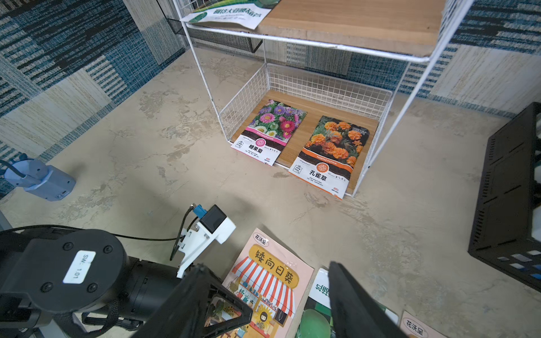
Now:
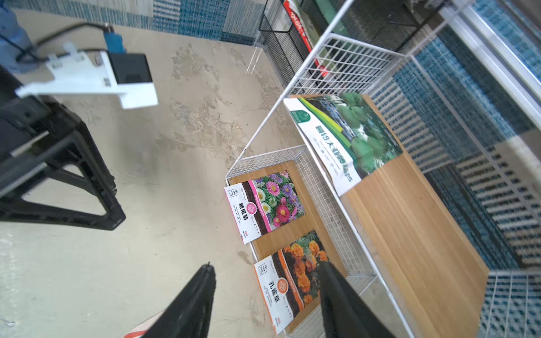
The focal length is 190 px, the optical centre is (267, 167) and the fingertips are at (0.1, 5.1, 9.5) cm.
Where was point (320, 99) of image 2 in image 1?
[211, 0]
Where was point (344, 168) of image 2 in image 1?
[248, 12]
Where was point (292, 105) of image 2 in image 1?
[188, 19]
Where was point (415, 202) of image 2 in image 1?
out of view
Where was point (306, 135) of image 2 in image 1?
[208, 20]
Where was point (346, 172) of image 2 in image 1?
[253, 14]
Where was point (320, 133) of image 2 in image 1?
[219, 12]
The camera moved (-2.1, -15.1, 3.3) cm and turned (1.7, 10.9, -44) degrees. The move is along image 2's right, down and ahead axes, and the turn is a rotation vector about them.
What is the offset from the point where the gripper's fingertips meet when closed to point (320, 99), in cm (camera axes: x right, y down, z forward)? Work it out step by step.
In image 1: (211, 0)
Lens distortion: small
Corrected for the turn = (211, 0) rotated by (-1.7, -10.9, 44) degrees = (307, 3)
Shift in y = 3 - 99 = -96 px
Pixels from centre = 3 - 167 = -164 px
Depth = (focal length * move down - pixels from centre * move ahead) / shift = (190 * (-15.1) - (-164) * 3.3) / (-96) = (-2869 - (-541.2)) / (-96) = -2327.8 / (-96) = 24.2 cm
Right of the camera ~ 6.8 cm
Down from the camera ~ -8.1 cm
Offset = (right, down, depth) - fingertips = (6.8, -8.1, 24.2) - (0.1, 5.1, 9.5) = (6.7, -13.2, 14.7) cm
Between the fingers? no
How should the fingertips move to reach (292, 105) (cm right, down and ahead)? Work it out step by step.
In image 1: (188, 19)
Lens distortion: small
Corrected for the turn = (188, 19) rotated by (-1.7, -10.9, 44) degrees = (279, -4)
Shift in y = -4 - 105 = -109 px
Pixels from centre = -4 - 167 = -171 px
Depth = (focal length * move down - pixels from centre * move ahead) / shift = (190 * (-15.1) - (-171) * 3.3) / (-109) = (-2869 - (-564.3)) / (-109) = -2304.7 / (-109) = 21.1 cm
Right of the camera ~ 2.8 cm
Down from the camera ~ -6.4 cm
Offset = (right, down, depth) - fingertips = (2.8, -6.4, 21.1) - (0.1, 5.1, 9.5) = (2.7, -11.5, 11.6) cm
Between the fingers? no
